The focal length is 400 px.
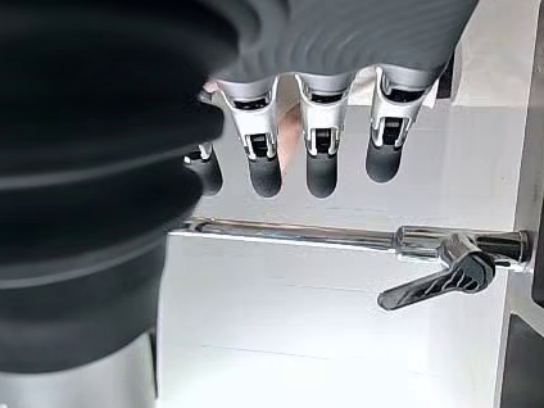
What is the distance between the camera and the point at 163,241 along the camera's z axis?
6.6 centimetres

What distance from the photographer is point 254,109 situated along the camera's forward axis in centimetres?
15.1

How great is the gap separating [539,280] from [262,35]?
15.45 inches

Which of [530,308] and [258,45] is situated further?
[530,308]

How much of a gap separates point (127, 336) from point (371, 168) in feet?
0.51

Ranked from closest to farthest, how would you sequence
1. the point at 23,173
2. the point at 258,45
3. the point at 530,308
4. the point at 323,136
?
the point at 23,173 → the point at 258,45 → the point at 323,136 → the point at 530,308

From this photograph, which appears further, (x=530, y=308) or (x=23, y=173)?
(x=530, y=308)

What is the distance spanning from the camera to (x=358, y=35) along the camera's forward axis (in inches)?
3.39

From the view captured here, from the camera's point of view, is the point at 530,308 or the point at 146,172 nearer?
the point at 146,172

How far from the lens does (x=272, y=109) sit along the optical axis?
0.526 feet

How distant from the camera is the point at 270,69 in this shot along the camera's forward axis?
0.305 ft

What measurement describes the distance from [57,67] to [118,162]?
0.041 feet

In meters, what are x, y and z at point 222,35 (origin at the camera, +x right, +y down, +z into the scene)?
(-0.007, -0.025, 0.065)

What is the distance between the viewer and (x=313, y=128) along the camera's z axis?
0.17m

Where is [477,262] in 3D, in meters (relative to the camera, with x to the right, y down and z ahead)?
(0.181, 0.051, 0.341)

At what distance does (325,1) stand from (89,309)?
6.4 cm

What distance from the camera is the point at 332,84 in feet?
0.42

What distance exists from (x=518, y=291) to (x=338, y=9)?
16.14 inches

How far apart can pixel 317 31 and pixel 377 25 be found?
0.01 m

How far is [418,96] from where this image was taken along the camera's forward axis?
136 millimetres

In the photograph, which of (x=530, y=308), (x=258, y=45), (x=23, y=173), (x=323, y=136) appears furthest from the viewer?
(x=530, y=308)

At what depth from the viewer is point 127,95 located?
55mm

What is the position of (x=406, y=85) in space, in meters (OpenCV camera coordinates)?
(0.040, -0.036, 0.122)
